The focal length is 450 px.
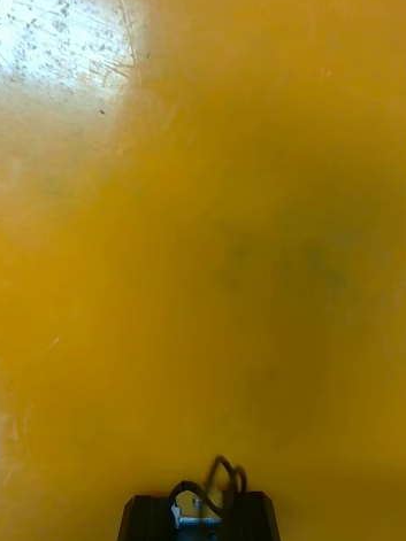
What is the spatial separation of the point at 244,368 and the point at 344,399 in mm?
23

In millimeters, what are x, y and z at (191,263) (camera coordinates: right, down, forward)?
(-2, -1, 85)

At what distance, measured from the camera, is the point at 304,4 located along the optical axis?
77 millimetres

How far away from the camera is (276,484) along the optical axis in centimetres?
9.8

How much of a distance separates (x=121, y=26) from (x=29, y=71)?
0.66 inches

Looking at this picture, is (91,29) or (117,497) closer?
(91,29)

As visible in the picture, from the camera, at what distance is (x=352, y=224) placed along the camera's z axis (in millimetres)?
86

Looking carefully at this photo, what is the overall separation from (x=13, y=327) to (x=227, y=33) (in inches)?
2.54

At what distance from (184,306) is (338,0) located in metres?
0.059

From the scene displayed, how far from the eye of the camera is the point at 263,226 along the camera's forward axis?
3.33 inches

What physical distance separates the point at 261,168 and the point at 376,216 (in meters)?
0.024

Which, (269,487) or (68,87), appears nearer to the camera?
(68,87)

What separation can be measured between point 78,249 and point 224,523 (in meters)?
0.062

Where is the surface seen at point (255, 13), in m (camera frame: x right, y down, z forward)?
(0.009, -0.043, 0.077)

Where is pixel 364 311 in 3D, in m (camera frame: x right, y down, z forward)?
(0.032, 0.008, 0.090)

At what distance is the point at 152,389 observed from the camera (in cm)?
9.0

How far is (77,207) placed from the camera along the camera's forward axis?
0.265 ft

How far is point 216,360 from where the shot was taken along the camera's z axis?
90mm

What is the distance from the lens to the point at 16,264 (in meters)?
0.082

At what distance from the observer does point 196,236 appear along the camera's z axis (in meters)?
0.084
